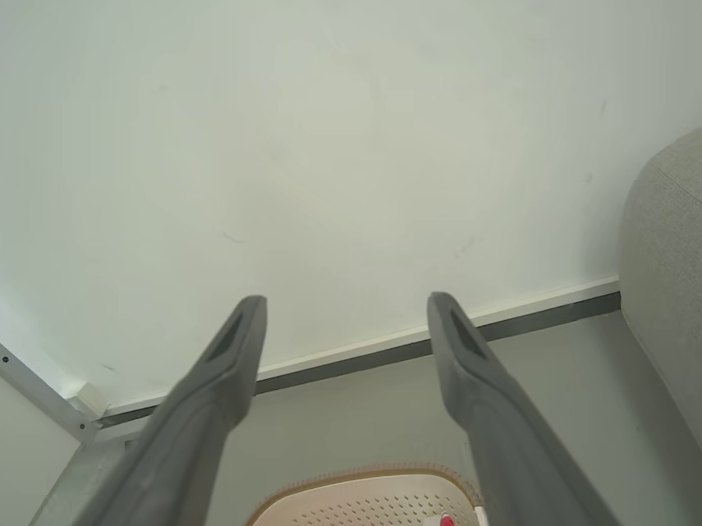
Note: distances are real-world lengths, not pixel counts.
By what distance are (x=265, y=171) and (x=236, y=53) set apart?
15.1 cm

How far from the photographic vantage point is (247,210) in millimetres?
646

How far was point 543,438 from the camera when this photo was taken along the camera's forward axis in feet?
0.213

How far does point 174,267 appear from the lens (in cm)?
72.0

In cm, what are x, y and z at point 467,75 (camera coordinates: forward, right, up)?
(50.9, 14.3, 22.9)

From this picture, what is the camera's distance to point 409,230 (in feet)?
2.052

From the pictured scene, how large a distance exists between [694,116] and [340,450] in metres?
0.695

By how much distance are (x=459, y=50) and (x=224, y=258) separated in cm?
46.9

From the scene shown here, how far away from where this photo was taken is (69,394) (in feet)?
2.905

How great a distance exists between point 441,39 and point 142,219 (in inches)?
20.64

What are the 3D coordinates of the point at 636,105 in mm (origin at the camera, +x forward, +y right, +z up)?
(496, 352, 195)

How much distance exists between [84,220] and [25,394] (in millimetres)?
397

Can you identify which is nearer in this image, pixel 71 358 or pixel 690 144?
pixel 690 144

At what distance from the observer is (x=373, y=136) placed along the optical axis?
1.847 ft

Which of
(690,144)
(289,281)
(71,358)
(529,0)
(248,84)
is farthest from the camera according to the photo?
(71,358)

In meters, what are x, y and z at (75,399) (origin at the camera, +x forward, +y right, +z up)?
(0.878, -0.612, -0.303)

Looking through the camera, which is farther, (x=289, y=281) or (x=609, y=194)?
(x=289, y=281)

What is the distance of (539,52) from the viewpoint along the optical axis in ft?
1.591

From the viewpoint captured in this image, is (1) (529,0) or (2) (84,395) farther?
(2) (84,395)

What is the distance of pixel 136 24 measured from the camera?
533 millimetres

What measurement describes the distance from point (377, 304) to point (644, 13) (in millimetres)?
518

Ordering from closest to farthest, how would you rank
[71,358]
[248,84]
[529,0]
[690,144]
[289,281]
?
[690,144]
[529,0]
[248,84]
[289,281]
[71,358]

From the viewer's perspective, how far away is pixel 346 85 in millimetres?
536
